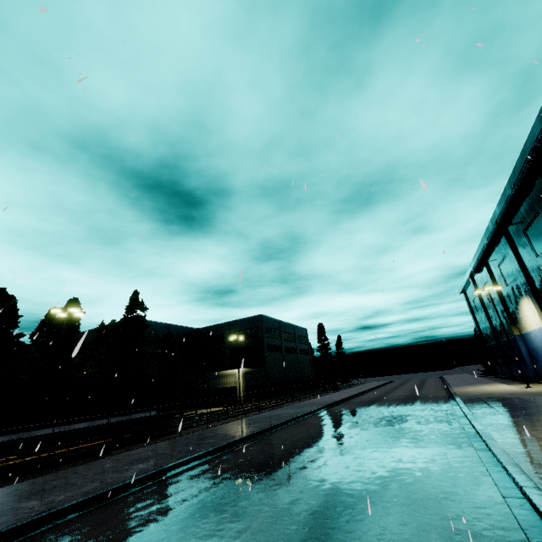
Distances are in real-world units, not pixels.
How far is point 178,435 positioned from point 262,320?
113ft

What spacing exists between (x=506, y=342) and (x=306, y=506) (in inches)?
1740

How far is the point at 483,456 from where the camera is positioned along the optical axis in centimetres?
893

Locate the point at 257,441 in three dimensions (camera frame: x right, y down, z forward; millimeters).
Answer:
(-739, 9603, 15250)

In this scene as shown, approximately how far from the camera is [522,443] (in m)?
9.14

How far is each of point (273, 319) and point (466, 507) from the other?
51.7 meters

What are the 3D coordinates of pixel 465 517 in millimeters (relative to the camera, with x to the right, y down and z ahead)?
(4045, 5138, 5641)

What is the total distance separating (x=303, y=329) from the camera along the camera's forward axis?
71.6m

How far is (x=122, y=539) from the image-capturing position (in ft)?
20.4

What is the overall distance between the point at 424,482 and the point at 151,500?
815 centimetres

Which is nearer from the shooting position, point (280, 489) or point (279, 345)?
point (280, 489)

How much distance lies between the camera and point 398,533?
5.34 metres

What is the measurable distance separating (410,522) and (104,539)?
22.6ft

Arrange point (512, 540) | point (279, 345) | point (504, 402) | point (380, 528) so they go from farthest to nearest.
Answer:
point (279, 345) → point (504, 402) → point (380, 528) → point (512, 540)

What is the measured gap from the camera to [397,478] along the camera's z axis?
8.07 meters

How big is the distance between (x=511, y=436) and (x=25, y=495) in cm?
1735

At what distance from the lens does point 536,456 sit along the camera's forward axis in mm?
7867

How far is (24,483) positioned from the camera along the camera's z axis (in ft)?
35.5

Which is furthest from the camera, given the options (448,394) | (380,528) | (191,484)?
(448,394)

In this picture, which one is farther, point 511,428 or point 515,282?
point 515,282

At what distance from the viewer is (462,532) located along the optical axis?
5.17m

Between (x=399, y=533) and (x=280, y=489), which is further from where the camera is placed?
(x=280, y=489)

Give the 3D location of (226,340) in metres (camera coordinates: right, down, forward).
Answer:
(-9.02, 14.00, 54.97)
